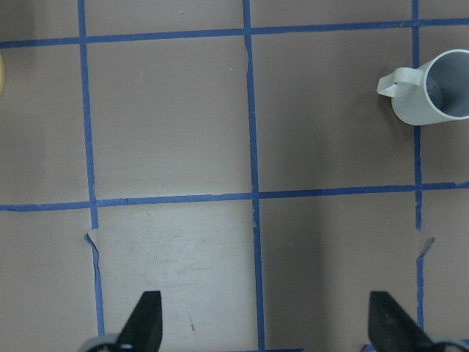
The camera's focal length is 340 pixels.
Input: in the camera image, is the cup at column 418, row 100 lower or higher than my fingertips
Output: higher
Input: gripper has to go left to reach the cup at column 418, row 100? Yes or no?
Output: no
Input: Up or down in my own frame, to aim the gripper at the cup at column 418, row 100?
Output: up
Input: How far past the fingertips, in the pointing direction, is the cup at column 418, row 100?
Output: 10.9 inches
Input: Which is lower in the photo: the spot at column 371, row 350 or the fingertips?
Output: the spot at column 371, row 350
